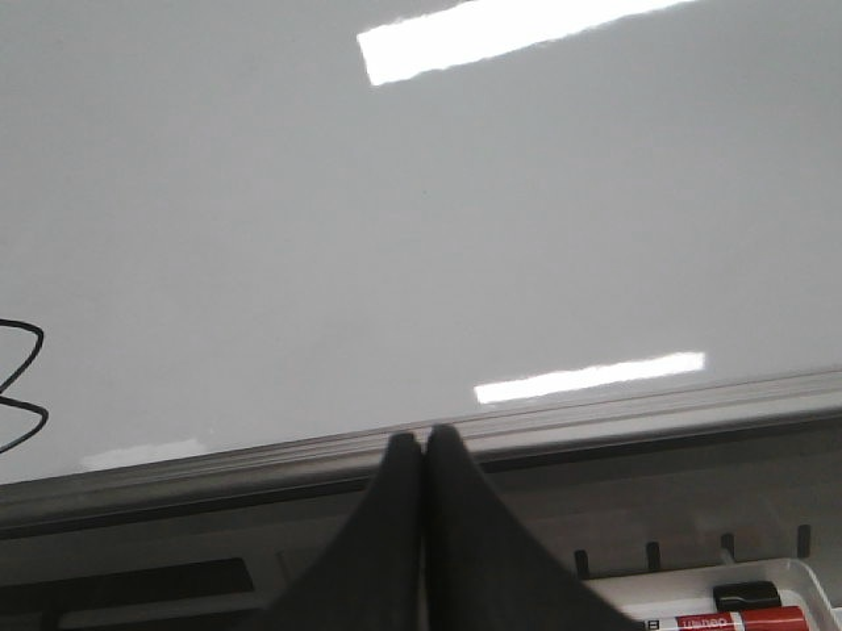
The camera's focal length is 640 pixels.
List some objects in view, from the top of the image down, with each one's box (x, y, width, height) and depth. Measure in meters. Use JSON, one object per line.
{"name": "white tray", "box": [588, 559, 254, 72], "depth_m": 0.367}
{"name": "black eraser", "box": [713, 581, 68, 30], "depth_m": 0.355}

